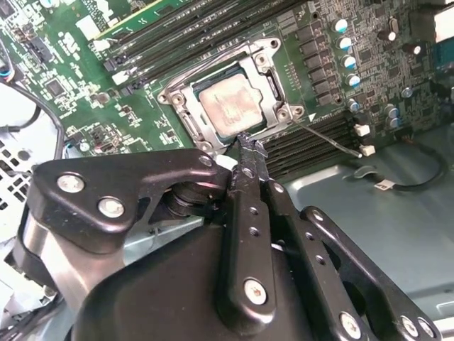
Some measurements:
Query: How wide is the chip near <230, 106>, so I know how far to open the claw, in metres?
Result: 0.044 metres, roughly.
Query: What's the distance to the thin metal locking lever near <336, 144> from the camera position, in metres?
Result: 0.238 metres from the camera.
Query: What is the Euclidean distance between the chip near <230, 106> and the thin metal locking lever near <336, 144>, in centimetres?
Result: Somewhere around 9.6 centimetres.
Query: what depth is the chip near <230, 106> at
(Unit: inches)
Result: 8.6 inches from the camera.
